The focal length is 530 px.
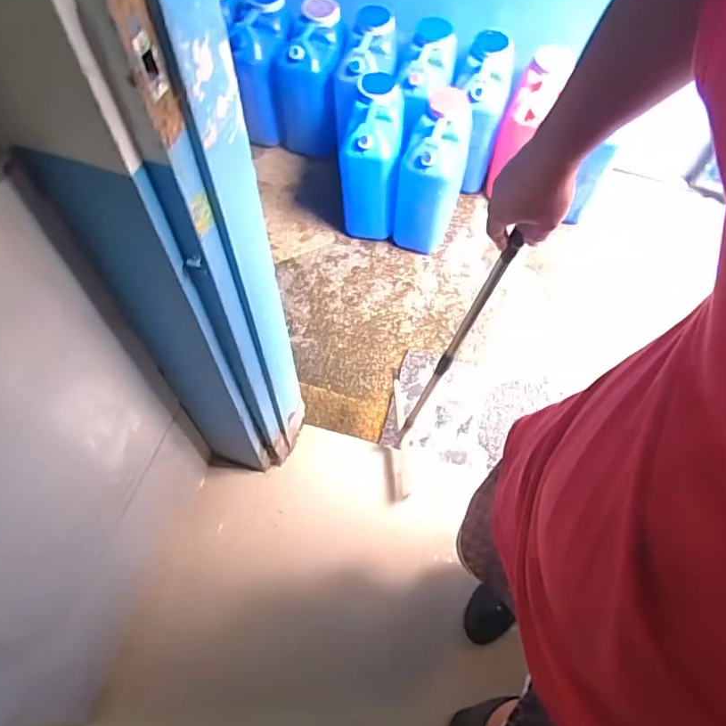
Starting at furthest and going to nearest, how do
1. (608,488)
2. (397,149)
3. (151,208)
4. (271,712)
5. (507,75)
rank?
(507,75), (397,149), (271,712), (151,208), (608,488)

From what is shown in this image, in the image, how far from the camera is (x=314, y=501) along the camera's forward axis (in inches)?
50.57

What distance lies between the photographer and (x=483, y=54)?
1788mm

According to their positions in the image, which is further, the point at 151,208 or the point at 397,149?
the point at 397,149

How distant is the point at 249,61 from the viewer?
5.980 ft

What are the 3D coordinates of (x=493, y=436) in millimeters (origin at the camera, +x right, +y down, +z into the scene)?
(390, 218, 1555)

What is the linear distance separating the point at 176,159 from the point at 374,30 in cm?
162.7

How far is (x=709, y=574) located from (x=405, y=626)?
1.143 meters

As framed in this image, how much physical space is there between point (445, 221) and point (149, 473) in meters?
1.204

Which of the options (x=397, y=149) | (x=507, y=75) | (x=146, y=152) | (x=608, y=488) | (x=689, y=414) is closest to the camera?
(x=689, y=414)

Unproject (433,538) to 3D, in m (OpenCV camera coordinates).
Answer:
(0.168, 0.419, 1.244)

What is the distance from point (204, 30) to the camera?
544 millimetres

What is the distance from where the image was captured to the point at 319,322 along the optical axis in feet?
5.815

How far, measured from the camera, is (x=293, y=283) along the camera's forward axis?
184.4cm

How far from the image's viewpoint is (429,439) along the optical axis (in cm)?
138.7

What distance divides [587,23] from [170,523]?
2.125 m

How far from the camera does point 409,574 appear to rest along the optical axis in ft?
4.095

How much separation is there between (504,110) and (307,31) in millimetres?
713

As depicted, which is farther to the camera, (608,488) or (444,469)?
(444,469)

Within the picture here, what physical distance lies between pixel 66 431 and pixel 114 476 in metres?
0.139

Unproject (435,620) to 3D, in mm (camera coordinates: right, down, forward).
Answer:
(172, 613, 1231)

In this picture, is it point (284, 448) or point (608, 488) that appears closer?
point (608, 488)

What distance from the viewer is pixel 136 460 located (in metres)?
1.117
